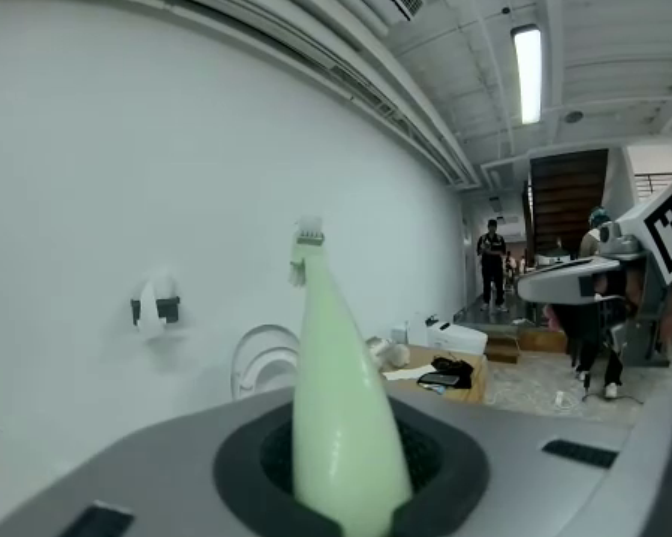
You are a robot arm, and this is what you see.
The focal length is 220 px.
Prompt: Given the spot at pixel (389, 69) and the spot at pixel (391, 183), return the one closer to the camera.
[A] the spot at pixel (389, 69) [B] the spot at pixel (391, 183)
Response: A

Prompt: Given the spot at pixel (286, 316) and the spot at pixel (538, 163), return the one closer to the camera.
[A] the spot at pixel (286, 316) [B] the spot at pixel (538, 163)
Response: A

Prompt: Given the spot at pixel (377, 62) and the spot at pixel (198, 253), return the one closer to the camera.
[A] the spot at pixel (198, 253) [B] the spot at pixel (377, 62)
Response: A

Prompt: The spot at pixel (391, 183) is how far from the spot at pixel (198, 253)?
[A] 1.70m [B] 3.60m
Response: A

Prompt: If you measured straight from the spot at pixel (389, 69) to the spot at pixel (377, 62) with a ruler, what would you get?
[A] 0.13m [B] 0.25m
Response: A

Prompt: What distance is there between the spot at pixel (457, 217) and the spot at pixel (286, 316)?
[A] 3.66m [B] 6.29m
Response: A

Prompt: How much distance separates the camera from the spot at pixel (457, 217)?
[A] 3.64m [B] 0.83m [C] 1.74m
Response: A

